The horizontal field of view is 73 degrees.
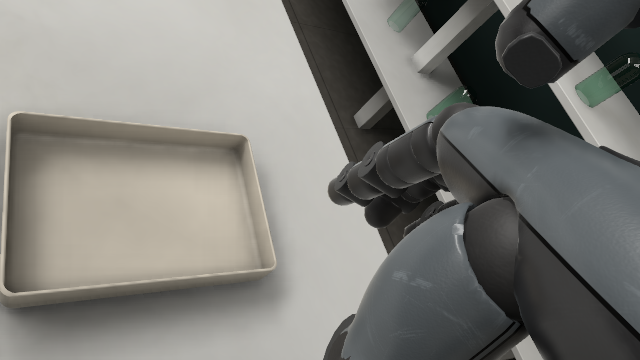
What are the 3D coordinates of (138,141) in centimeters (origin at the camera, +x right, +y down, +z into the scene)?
(-15.1, -3.2, 35.8)

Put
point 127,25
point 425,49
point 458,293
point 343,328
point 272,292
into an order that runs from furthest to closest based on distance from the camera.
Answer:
point 425,49
point 127,25
point 272,292
point 343,328
point 458,293

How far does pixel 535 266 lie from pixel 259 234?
312mm

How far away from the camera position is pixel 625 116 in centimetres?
122.4

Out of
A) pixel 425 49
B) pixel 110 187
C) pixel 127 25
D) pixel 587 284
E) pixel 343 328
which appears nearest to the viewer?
pixel 587 284

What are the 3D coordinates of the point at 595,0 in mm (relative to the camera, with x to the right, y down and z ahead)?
(50, -32, 77)

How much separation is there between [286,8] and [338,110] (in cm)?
59.4

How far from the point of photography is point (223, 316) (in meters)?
0.330

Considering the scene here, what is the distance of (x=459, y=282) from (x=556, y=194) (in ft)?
0.077

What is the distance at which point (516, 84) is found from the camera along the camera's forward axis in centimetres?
246.3

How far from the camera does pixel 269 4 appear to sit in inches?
22.19

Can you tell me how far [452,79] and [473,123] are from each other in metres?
1.773

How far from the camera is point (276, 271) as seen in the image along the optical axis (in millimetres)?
374

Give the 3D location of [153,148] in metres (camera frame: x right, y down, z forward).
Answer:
(-0.141, -0.027, 0.366)

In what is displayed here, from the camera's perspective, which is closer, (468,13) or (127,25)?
(127,25)

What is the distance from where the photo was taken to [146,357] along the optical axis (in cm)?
28.9

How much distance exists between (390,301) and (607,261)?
0.043m

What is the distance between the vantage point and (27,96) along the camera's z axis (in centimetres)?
33.3

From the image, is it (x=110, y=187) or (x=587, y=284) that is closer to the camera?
(x=587, y=284)

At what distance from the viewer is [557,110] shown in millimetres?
2298

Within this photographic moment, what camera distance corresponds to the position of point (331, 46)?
82.92 inches

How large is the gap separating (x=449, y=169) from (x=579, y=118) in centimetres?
108.4

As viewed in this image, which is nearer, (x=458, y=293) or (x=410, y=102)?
(x=458, y=293)
